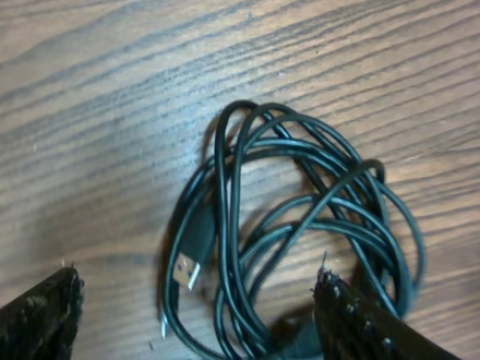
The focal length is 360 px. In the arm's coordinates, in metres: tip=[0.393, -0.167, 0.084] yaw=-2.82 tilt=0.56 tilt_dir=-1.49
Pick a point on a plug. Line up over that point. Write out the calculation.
Plug: pixel (188, 264)
Spot straight below the gripper: (177, 247)
Gap right in the image ≈ 0.005 m
Gap up in the image ≈ -0.008 m
Image right, in the arm's axes = (cos(yaw), sin(yaw)) = (cos(-2.82), sin(-2.82)) = (-0.949, -0.316)
Image up, in the arm's axes = (-sin(yaw), cos(yaw)) = (0.316, -0.949)
Move = gap right × image right + gap up × image up = 0.005 × (-0.949, -0.316) + (-0.008) × (0.316, -0.949) = (-0.007, 0.006) m
Target = tip + move = (0.393, -0.167) + (-0.007, 0.006) = (0.386, -0.161) m
Length of the move = √((-0.007)² + 0.006²) = 0.009 m
Already lined up (within 0.02 m)? 0.009 < 0.02, so yes
